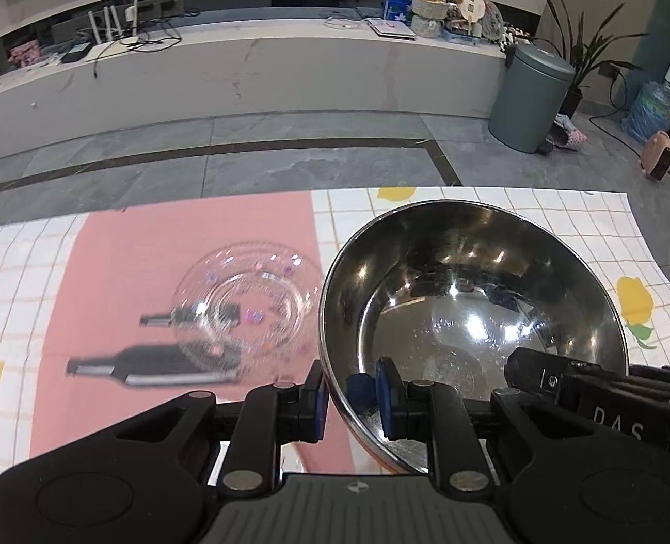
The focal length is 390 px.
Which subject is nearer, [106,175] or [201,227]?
[201,227]

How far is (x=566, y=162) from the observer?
138.7cm

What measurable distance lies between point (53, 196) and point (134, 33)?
67.5 centimetres

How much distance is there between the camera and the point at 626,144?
1663mm

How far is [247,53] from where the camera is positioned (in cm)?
115.5

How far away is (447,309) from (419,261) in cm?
2.8

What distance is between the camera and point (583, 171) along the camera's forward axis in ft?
4.49

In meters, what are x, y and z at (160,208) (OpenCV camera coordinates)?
(-0.217, -0.079, 0.441)

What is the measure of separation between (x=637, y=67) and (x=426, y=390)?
1.84 m

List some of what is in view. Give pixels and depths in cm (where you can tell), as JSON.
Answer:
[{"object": "pink mat", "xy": [175, 252], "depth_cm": 39.7}, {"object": "grey bin", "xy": [528, 97], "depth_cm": 120.5}, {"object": "shiny steel bowl", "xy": [469, 304], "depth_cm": 18.7}, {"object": "clear glass plate", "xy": [247, 304]}]

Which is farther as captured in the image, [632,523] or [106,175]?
[106,175]

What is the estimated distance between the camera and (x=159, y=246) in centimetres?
40.0

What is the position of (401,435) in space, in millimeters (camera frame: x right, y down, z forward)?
(18, 45, 97)

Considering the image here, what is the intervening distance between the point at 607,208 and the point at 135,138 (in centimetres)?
144.3

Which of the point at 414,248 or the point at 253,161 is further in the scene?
the point at 253,161

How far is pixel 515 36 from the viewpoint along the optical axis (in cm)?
129.1

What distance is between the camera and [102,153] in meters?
1.17

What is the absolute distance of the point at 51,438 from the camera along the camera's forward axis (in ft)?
0.83
